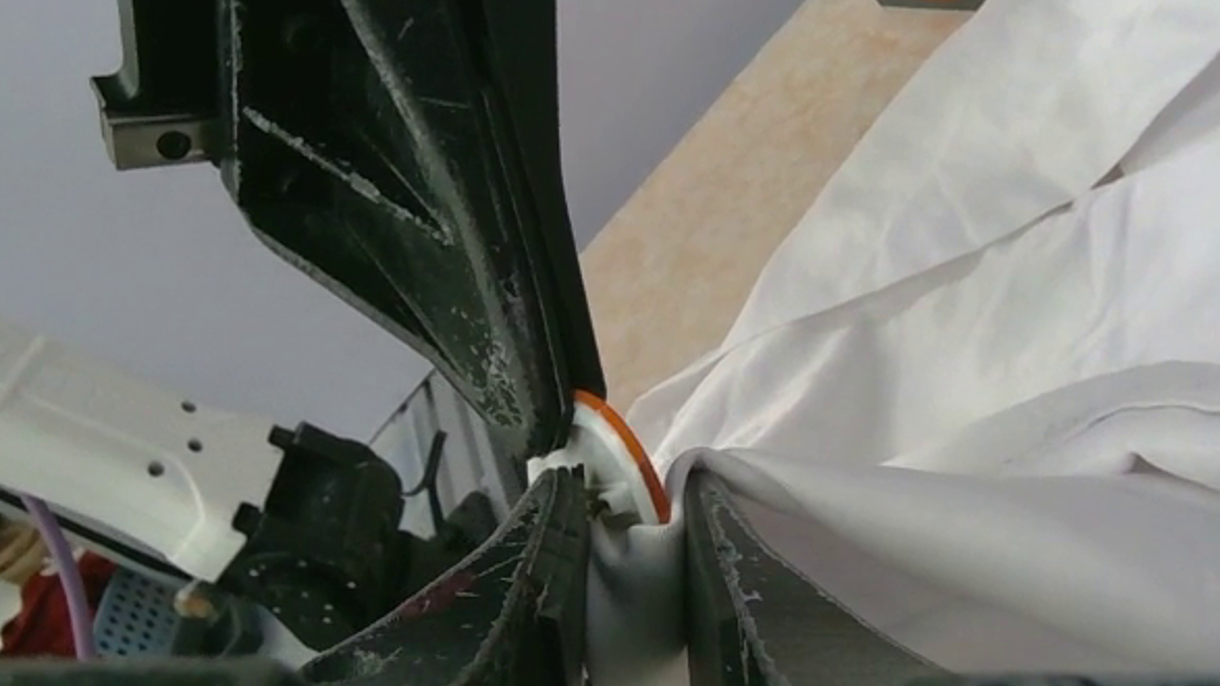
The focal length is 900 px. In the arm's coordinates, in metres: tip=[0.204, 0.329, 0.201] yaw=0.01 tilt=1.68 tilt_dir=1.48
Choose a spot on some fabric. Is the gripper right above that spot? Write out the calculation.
Fabric: at (1121, 371)
Spot straight below the gripper: (635, 489)
Gap right in the image ≈ 0.064 m
Gap up in the image ≈ 0.126 m
Image right, in the arm's axes = (cos(yaw), sin(yaw)) = (cos(0.01), sin(0.01)) = (1.000, 0.010)
Image up, in the arm's axes = (-sin(yaw), cos(yaw)) = (-0.010, 1.000)
Move = gap right × image right + gap up × image up = 0.064 × (1.000, 0.010) + 0.126 × (-0.010, 1.000) = (0.063, 0.127) m
Goal = tip + move = (0.204, 0.329) + (0.063, 0.127) = (0.267, 0.456) m
Distance to move = √(0.063² + 0.127²) = 0.142 m
Lined up (within 0.02 m)? 0.142 ≥ 0.02, so no
